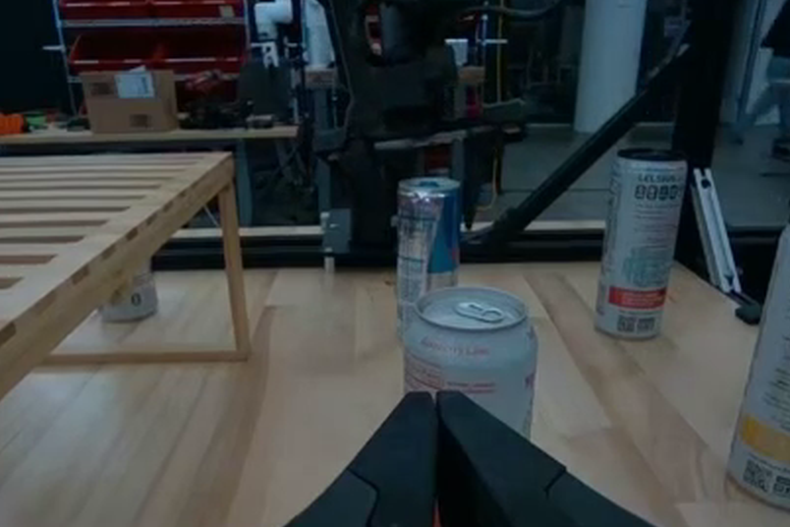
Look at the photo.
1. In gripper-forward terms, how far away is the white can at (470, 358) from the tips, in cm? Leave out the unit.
16.5
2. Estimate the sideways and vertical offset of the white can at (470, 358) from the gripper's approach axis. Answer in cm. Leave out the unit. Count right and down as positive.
[2.7, 5.9]
